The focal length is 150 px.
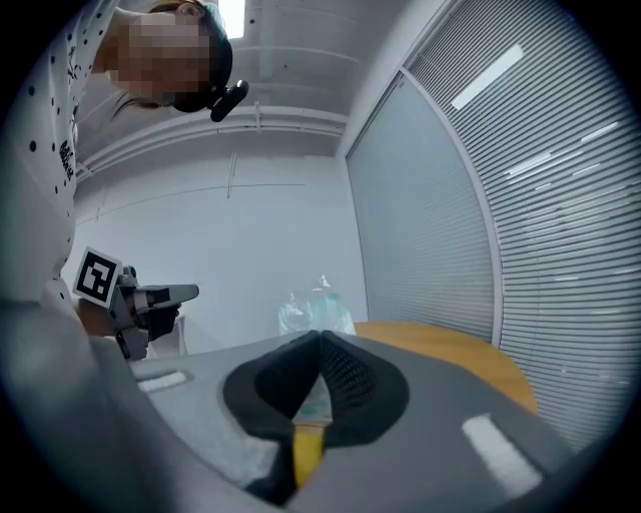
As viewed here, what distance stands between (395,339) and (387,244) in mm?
714

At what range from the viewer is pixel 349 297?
5.377ft

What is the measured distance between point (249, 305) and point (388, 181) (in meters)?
1.687

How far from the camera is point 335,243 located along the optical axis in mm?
1737

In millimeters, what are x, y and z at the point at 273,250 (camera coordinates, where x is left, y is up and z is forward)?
(513, 54, 1565)

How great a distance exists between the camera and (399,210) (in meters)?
0.969

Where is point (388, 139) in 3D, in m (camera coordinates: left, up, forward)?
(-0.511, 0.900, 0.944)

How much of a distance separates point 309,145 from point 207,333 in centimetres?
268.3

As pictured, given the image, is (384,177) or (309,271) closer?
(384,177)

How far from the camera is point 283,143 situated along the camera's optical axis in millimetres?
1800

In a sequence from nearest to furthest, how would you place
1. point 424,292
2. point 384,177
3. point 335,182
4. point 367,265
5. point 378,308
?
point 424,292, point 384,177, point 378,308, point 367,265, point 335,182

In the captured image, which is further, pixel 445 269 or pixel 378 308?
pixel 378 308

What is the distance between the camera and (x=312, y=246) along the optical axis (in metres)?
1.670

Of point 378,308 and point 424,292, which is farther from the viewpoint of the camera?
point 378,308

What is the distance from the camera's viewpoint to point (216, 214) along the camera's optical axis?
1.464m

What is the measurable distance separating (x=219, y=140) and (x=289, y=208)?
60.47 inches

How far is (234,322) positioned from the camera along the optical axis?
53.47 inches

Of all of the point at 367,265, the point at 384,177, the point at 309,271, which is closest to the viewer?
the point at 384,177

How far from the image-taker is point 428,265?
2.529 feet

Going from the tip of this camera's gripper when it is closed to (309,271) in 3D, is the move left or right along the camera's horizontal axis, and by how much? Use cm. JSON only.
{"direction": "left", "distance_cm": 12.4}

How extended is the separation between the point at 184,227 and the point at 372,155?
209.4cm

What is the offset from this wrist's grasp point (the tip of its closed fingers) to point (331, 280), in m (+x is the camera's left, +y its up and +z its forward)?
(-0.106, -0.214, 1.551)

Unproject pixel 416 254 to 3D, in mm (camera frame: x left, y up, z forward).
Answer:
(-588, 6, 855)

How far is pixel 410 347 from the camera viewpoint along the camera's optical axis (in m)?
0.511

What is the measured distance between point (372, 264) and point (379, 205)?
1.683 ft

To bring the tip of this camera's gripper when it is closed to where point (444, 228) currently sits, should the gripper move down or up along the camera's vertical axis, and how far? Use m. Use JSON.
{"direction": "up", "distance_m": 0.195}

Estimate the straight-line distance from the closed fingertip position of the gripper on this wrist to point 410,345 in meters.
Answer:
0.651
